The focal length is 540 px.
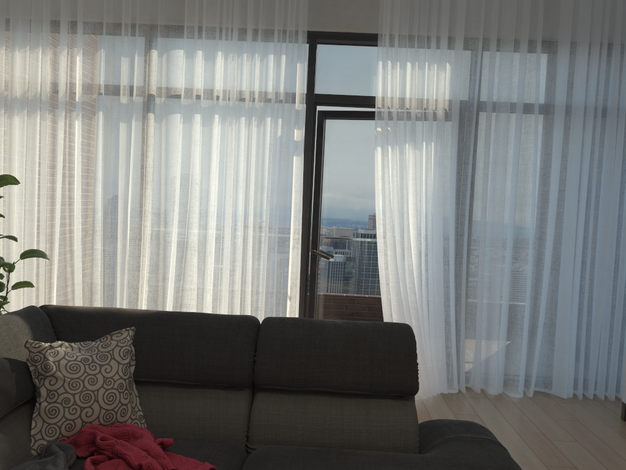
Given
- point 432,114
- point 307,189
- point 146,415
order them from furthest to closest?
point 307,189, point 432,114, point 146,415

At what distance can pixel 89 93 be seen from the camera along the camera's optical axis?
372 cm

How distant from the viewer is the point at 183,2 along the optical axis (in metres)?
3.83

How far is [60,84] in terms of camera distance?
12.1 feet

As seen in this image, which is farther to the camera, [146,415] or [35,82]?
[35,82]

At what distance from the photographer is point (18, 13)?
145 inches

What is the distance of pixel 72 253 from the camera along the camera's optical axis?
387 centimetres

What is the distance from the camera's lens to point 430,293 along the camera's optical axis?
3.63m

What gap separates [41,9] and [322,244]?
101 inches

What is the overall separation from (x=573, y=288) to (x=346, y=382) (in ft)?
7.69

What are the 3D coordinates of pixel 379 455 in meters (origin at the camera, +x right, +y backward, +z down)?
(0.23, -1.87, 0.76)

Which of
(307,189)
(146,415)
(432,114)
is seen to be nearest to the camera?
(146,415)

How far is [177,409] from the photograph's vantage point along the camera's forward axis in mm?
2061

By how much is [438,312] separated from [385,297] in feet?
1.38

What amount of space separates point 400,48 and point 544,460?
2.62 meters

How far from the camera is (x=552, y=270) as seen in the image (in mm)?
3805

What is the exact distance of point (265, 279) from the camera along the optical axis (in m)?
3.75

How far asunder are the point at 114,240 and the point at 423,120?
2.34 metres

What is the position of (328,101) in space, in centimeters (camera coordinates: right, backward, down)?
(11, -392, -96)

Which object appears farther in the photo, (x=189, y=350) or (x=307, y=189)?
(x=307, y=189)

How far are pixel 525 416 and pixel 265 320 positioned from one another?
6.72ft

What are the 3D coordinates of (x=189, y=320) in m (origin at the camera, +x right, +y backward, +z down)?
(-0.51, -2.25, 0.35)

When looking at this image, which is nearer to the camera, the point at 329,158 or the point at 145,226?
the point at 145,226
